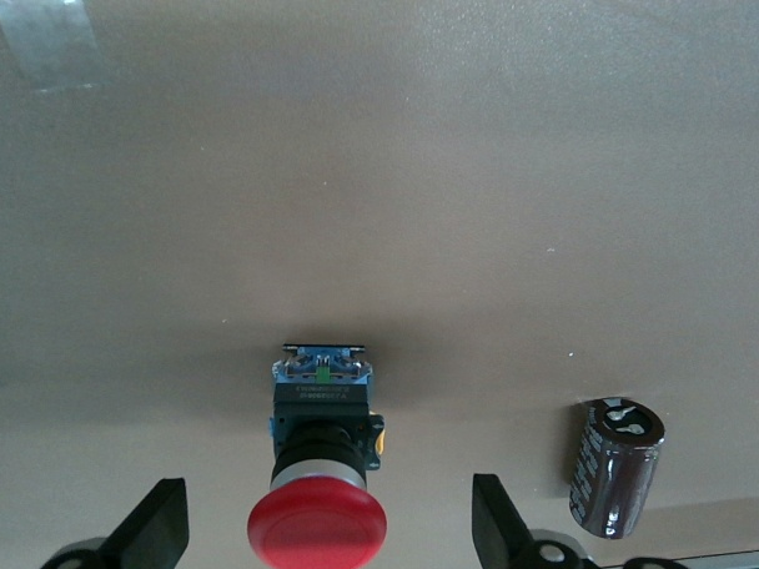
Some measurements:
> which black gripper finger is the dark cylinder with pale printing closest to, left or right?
the right finger
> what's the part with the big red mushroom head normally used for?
It's normally pressed to stop a machine quickly in an emergency.
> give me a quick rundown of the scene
A wrist or gripper camera looks at a plain grey-beige surface with two black gripper fingers at the bottom edge. A red push button with a black and blue switch body is between the fingers, and a dark cylindrical component that looks like a capacitor is off to the right. There's also a shiny, translucent patch in the top left corner.
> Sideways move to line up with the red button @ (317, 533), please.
2 millimeters left.
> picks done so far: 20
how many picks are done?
20 picks
